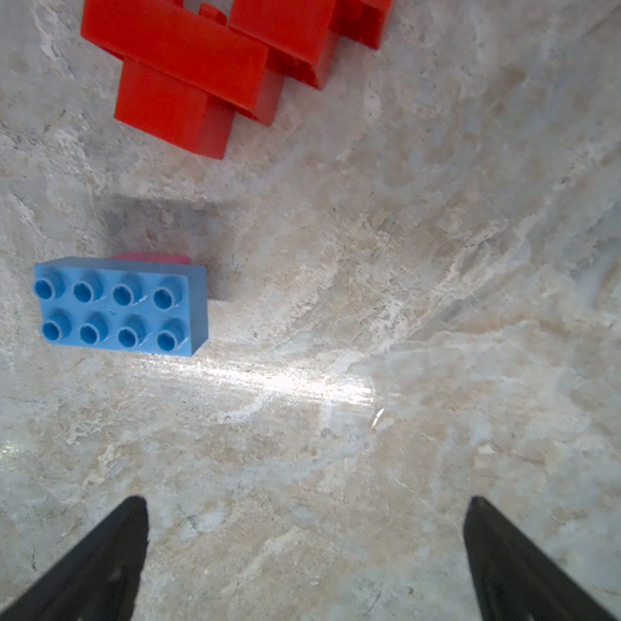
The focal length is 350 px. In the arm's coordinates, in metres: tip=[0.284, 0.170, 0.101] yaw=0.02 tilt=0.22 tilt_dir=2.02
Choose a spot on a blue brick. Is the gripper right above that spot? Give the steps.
Blue brick: pixel (114, 305)
Going straight down, the gripper lands at: (332, 370)
Error right in the picture ≈ -0.085 m
Error up in the picture ≈ 0.040 m
Picture right, in the arm's axes = (cos(yaw), sin(yaw)) = (cos(0.02), sin(0.02)) = (1.000, 0.020)
Picture up, in the arm's axes = (-sin(yaw), cos(yaw)) = (-0.020, 1.000)
Move = error right × picture right + error up × picture up = -0.085 × (1.000, 0.020) + 0.040 × (-0.020, 1.000) = (-0.086, 0.038) m
New position = tip + move = (0.284, 0.170) + (-0.086, 0.038) = (0.198, 0.208) m
Length of the move = √((-0.086)² + 0.038²) = 0.094 m
Lined up (within 0.02 m)? 0.094 ≥ 0.02, so no
